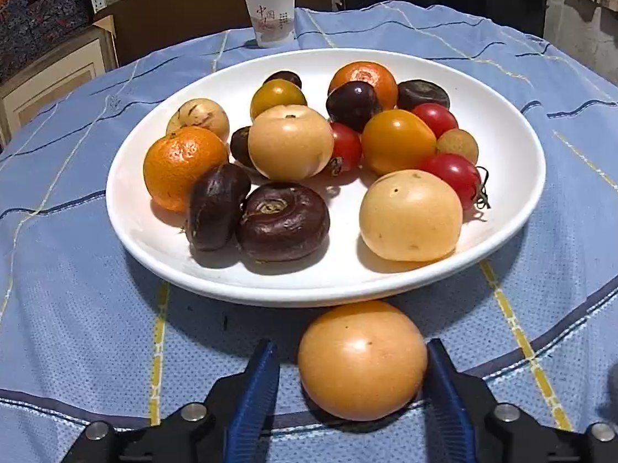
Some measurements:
Which is the more faraway one, the white plate or the paper cup near (272, 9)?
paper cup
Which is the more faraway one, the large round tan-orange fruit near (361, 354) or the pale yellow fruit near (410, 212)?
pale yellow fruit
width of the pale yellow fruit near (410, 212) in cm? Number only.
4.1
From the white plate near (343, 271), how far is the large round tan-orange fruit near (361, 354) in cm? Number only.
4.9
